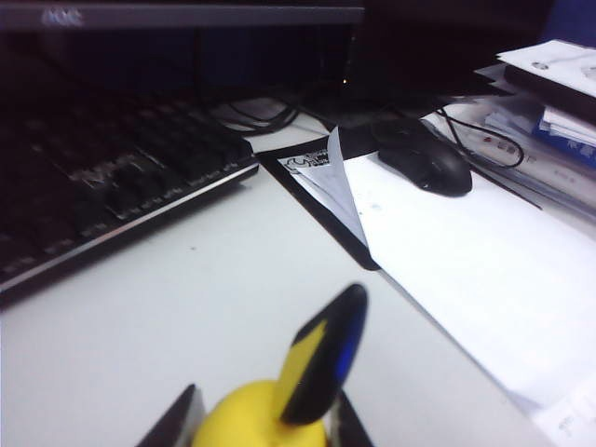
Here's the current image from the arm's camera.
Give the depth of the black mouse relative to the camera. In millimetres, please.

444

For a two-finger grasp, how wide is the black mouse in millimetres?

57

